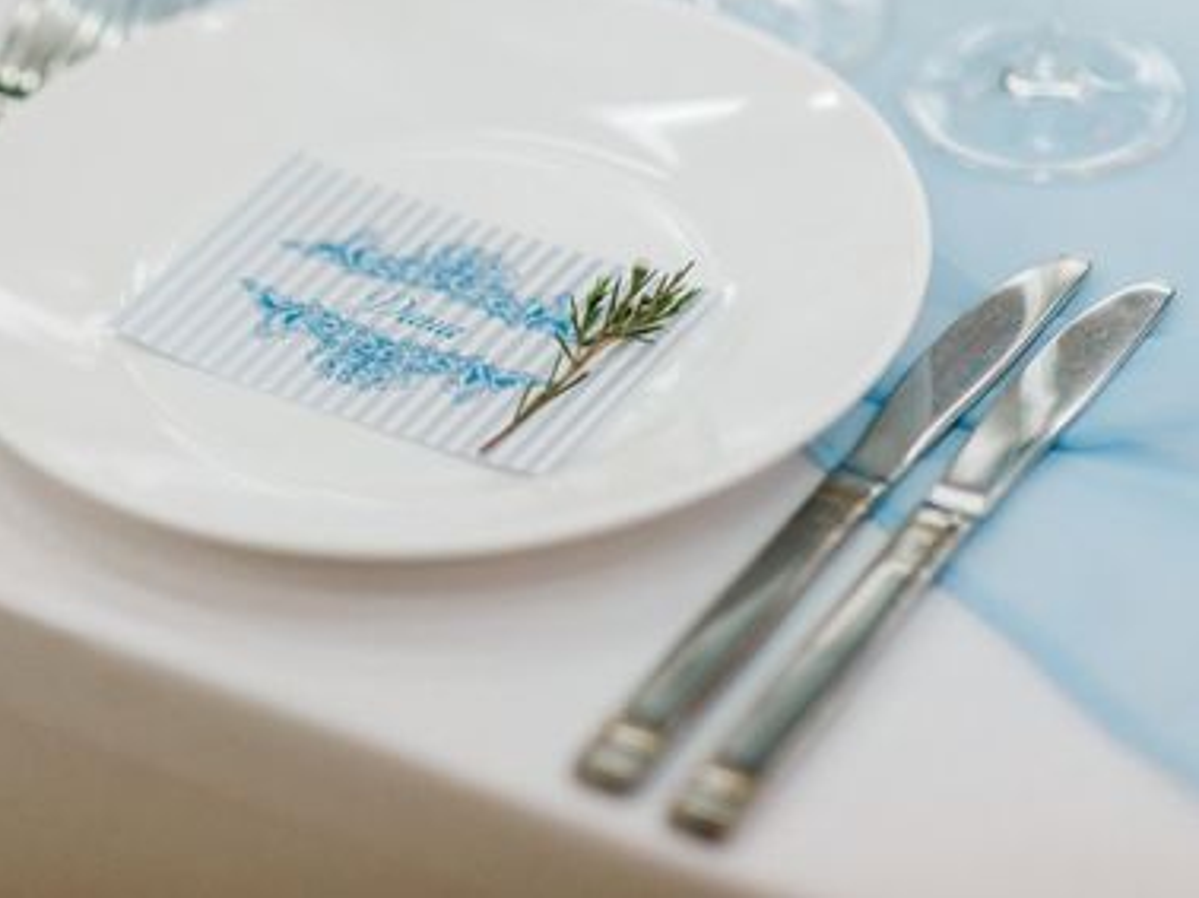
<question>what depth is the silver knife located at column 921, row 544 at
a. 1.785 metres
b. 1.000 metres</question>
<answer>b. 1.000 metres</answer>
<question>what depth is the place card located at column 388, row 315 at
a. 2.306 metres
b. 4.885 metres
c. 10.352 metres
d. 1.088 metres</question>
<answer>d. 1.088 metres</answer>
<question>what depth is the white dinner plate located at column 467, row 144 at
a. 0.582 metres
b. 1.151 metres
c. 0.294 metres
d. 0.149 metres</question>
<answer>b. 1.151 metres</answer>
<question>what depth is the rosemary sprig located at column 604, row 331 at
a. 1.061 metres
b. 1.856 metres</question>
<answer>a. 1.061 metres</answer>
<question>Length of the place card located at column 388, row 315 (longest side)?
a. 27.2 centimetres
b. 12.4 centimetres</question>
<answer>b. 12.4 centimetres</answer>
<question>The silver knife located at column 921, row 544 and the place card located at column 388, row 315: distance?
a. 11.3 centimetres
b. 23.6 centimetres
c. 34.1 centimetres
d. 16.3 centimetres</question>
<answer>d. 16.3 centimetres</answer>
